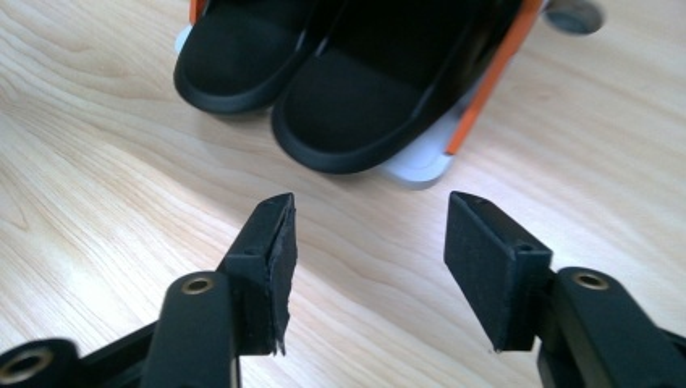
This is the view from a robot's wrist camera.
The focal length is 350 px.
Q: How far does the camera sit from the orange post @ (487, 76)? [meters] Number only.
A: 0.204
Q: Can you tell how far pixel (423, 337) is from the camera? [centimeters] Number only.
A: 20.1
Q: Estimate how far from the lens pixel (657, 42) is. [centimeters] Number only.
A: 28.3
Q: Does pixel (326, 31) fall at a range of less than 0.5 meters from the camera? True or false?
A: true
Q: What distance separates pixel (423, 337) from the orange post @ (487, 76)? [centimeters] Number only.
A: 15.6
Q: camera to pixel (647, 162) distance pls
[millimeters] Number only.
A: 241
